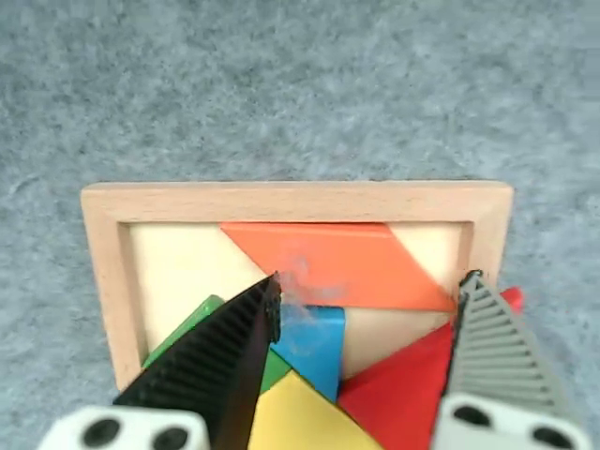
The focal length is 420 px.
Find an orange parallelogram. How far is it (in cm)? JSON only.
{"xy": [337, 262], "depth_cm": 12.5}
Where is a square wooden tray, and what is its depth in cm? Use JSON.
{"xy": [295, 202], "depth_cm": 11.9}
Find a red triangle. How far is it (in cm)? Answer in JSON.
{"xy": [404, 395], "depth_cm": 13.8}
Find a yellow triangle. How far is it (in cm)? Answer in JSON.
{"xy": [300, 416], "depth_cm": 14.3}
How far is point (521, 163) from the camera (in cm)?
12.1
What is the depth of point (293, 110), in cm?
11.7
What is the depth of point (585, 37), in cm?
10.9
